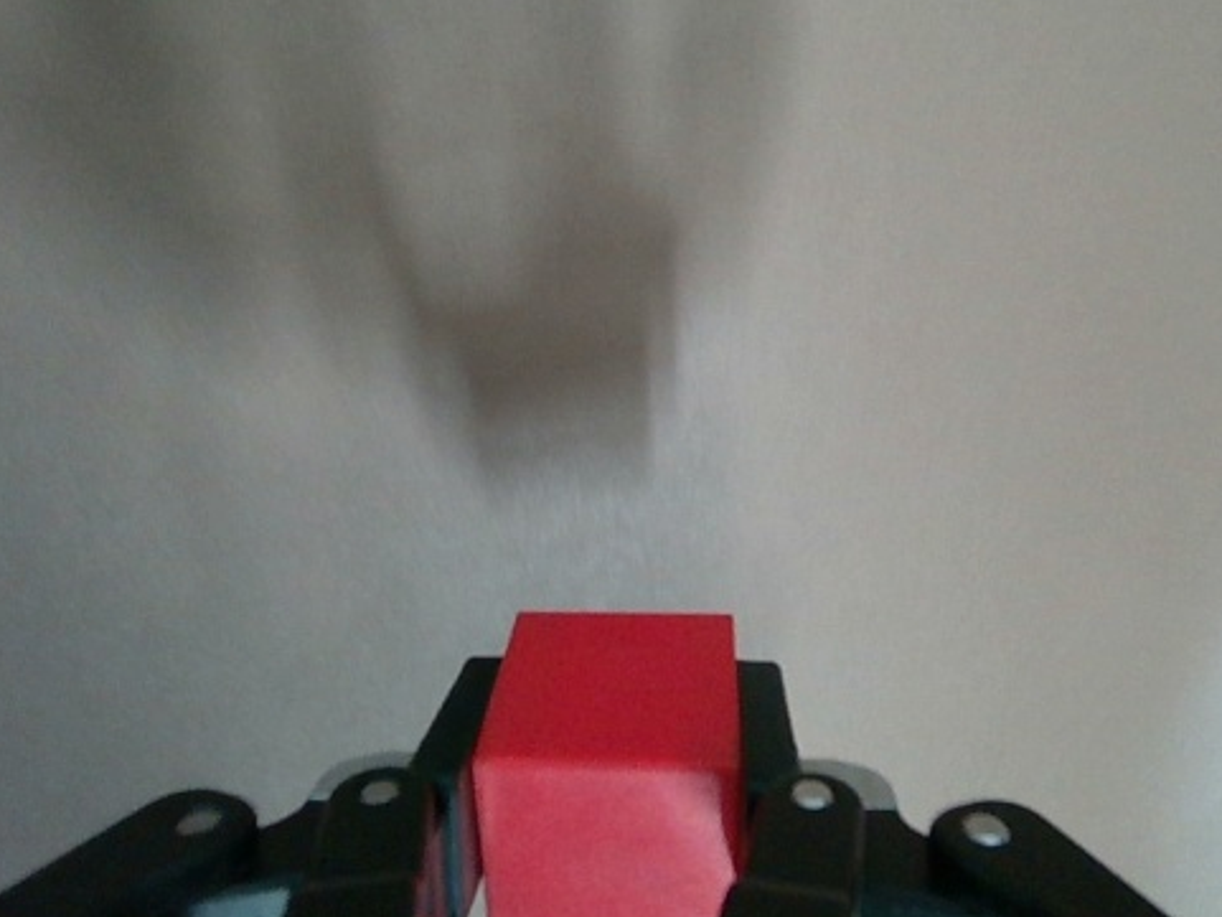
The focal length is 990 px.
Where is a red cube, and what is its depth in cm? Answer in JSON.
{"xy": [611, 786], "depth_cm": 12.4}
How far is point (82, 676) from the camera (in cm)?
20.6
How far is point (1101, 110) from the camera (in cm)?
19.1
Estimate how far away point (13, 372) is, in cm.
17.6
